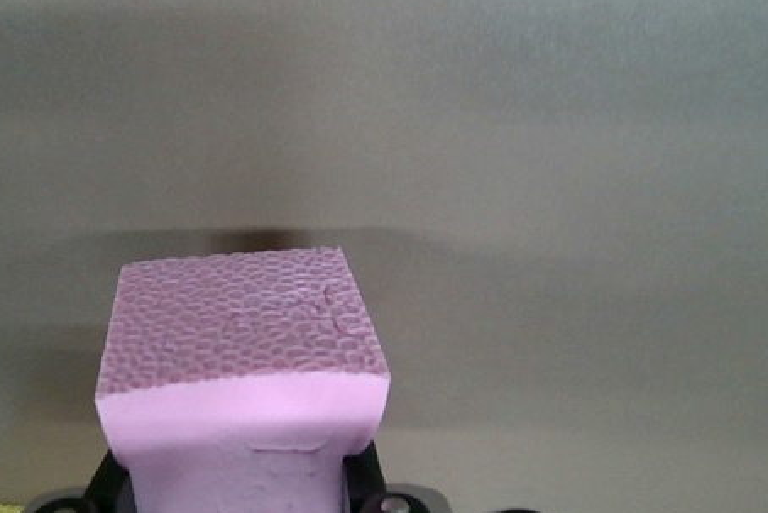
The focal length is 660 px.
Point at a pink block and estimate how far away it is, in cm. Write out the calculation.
Pixel: (244, 375)
Edges: (109, 443), (380, 418)
Apparent span = sqrt((380 - 109)**2 + (443 - 418)**2) = 272 px
True span ~ 5.4 cm
Distance from the camera = focal length * true span / apparent span = 660 * 5.4 / 272 = 13.1 cm
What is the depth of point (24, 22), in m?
0.195
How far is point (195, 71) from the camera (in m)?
0.197
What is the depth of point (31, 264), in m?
0.218
